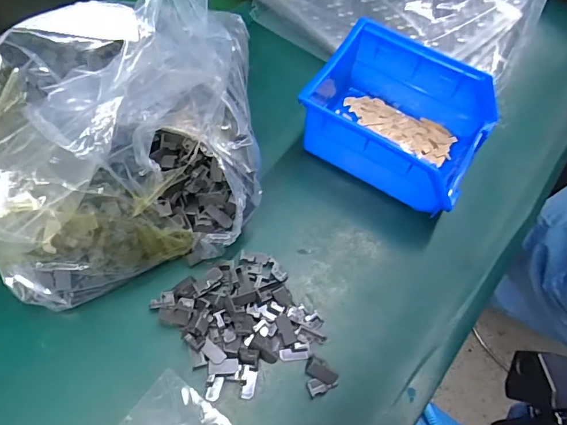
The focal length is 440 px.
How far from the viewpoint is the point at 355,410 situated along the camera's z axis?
11.92 inches

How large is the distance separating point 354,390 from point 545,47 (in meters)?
0.395

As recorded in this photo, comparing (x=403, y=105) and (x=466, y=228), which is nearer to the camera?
(x=466, y=228)

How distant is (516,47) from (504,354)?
83.3cm

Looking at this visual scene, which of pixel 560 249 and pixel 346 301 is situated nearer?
pixel 346 301

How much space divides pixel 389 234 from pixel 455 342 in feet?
0.315

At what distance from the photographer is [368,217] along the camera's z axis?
1.232 ft

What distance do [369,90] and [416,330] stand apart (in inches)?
8.84

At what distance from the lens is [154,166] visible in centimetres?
25.7

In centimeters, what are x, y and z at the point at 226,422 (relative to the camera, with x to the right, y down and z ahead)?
(-3.9, 14.2, 29.2)

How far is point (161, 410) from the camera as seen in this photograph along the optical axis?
0.958 ft

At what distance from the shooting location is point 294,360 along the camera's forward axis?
1.034 ft

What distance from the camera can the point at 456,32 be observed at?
0.452 metres

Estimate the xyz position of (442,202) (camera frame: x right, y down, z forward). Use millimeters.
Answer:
(118, -7, 339)

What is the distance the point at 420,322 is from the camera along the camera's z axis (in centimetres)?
33.5

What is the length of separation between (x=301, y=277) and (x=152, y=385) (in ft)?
0.440

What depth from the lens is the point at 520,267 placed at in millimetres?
777

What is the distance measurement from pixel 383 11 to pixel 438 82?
0.132m

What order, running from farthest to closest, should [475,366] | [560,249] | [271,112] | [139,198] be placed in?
[475,366]
[560,249]
[271,112]
[139,198]

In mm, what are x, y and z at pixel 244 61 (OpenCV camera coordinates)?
(-35, -133, 393)

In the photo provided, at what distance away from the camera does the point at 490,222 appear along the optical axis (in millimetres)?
380

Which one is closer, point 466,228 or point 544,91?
point 466,228

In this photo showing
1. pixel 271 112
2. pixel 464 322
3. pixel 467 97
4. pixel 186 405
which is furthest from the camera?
pixel 271 112
